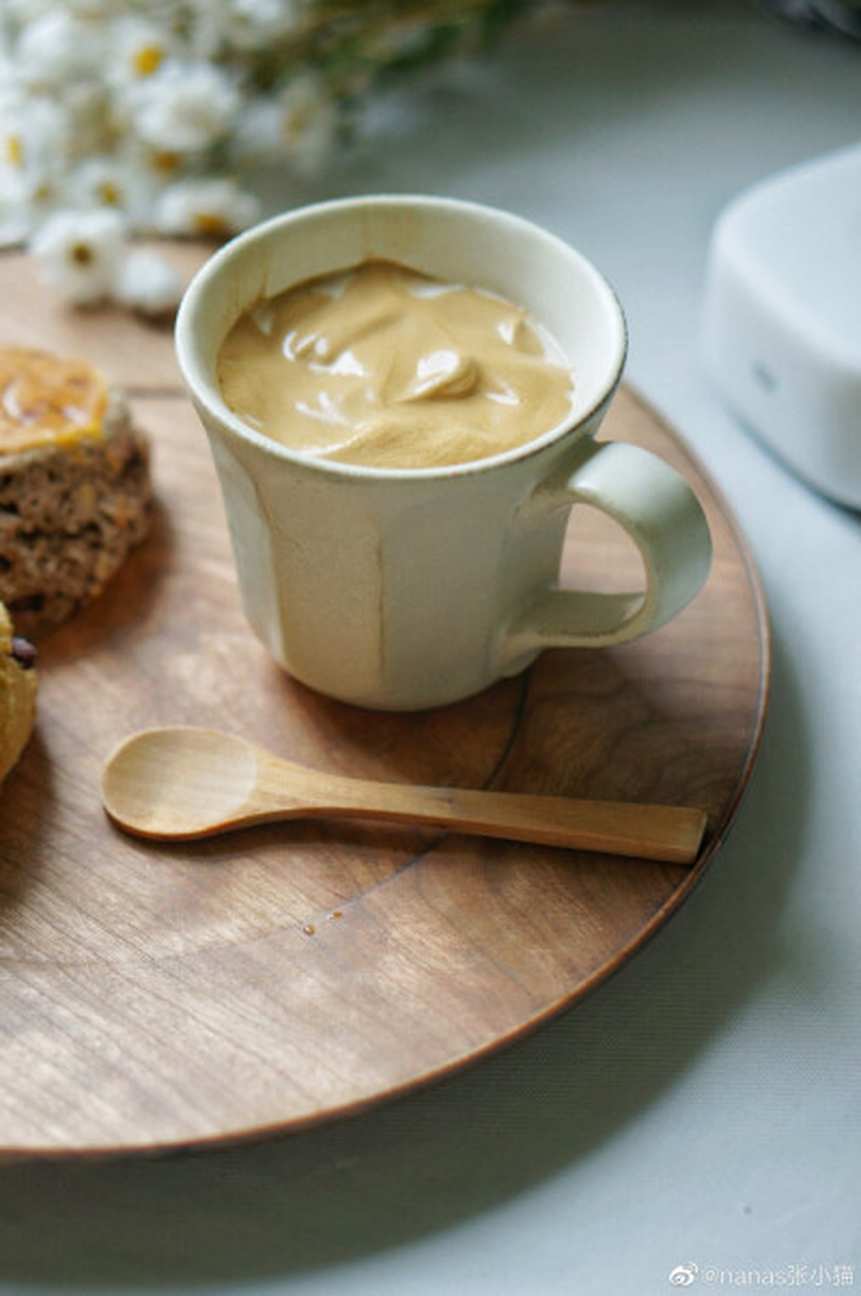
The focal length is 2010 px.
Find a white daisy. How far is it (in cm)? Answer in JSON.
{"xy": [184, 106], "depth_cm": 56.5}
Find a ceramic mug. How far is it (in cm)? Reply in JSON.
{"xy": [435, 528], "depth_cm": 39.6}
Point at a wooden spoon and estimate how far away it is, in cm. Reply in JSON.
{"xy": [287, 789], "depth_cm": 41.4}
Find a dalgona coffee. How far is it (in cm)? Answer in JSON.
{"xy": [394, 369], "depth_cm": 41.8}
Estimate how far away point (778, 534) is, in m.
0.509
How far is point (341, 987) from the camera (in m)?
0.387
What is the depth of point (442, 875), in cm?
40.6
